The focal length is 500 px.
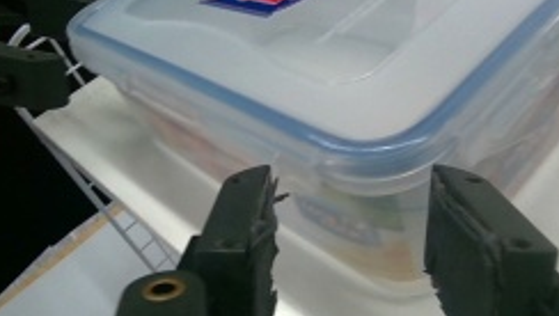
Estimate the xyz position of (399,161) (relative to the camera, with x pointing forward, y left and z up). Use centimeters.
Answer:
(10.3, -2.5, -0.1)

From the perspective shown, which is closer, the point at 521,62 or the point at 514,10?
the point at 521,62

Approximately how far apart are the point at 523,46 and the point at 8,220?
4.305ft

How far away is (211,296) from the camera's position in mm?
74

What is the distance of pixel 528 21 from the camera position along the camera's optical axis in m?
0.143

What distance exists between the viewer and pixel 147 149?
260 millimetres

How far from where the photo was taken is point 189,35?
0.207 m

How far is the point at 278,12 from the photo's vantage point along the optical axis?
0.674ft

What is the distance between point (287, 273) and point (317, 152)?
7.5 cm

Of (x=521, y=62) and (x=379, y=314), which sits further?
(x=379, y=314)

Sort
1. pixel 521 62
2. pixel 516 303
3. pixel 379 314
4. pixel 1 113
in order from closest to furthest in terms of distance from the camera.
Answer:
pixel 516 303 → pixel 521 62 → pixel 379 314 → pixel 1 113

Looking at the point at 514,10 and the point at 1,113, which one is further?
the point at 1,113

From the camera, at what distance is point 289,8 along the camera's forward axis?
205 millimetres

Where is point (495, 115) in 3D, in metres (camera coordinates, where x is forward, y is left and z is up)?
(0.128, -0.057, 0.011)

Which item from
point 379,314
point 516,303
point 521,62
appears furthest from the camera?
point 379,314

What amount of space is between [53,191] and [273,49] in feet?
4.028

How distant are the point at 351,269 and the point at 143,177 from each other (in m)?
0.122

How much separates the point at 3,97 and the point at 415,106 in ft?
0.572

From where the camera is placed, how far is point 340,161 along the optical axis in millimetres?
105

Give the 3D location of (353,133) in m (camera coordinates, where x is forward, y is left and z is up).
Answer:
(0.112, -0.017, 0.005)

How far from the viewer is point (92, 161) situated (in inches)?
10.49

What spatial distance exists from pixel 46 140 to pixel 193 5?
14.0 centimetres

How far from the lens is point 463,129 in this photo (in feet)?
0.374
